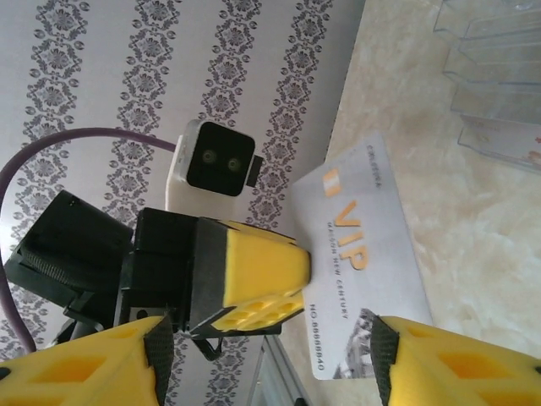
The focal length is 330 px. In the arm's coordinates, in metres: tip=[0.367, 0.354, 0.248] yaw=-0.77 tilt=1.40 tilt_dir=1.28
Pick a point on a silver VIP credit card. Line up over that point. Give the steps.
Silver VIP credit card: at (363, 271)
Where the gripper would land: right of the image
Offset right in the image: about -0.010 m
Offset up in the image: about 0.029 m
Image right, in the arm's axes = (cos(yaw), sin(yaw)) = (cos(-0.77), sin(-0.77)) = (0.718, -0.696)
Image up, in the arm's axes = (-sin(yaw), cos(yaw)) = (0.696, 0.718)
Move = offset right * image right + offset up * image up = -0.010 * (0.718, -0.696) + 0.029 * (0.696, 0.718) = (0.013, 0.028) m
Goal = tip + move = (0.367, 0.354) + (0.013, 0.028) = (0.380, 0.382) m
Length of the move = sqrt(0.013^2 + 0.028^2) = 0.031 m
Lined up before moving (within 0.02 m)? 0.031 >= 0.02, so no
